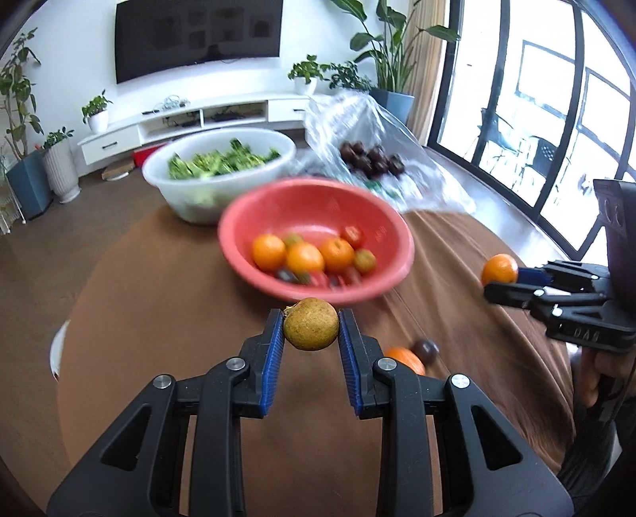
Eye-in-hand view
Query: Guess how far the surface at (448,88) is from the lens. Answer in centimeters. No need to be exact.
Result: 186 cm
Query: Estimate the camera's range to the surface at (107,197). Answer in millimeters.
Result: 1252 mm
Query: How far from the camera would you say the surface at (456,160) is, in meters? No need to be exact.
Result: 2.15 m
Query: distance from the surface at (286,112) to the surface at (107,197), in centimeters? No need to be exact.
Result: 148 cm
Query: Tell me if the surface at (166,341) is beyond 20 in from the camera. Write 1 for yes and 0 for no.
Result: 0
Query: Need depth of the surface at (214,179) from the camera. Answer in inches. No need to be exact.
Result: 10 in
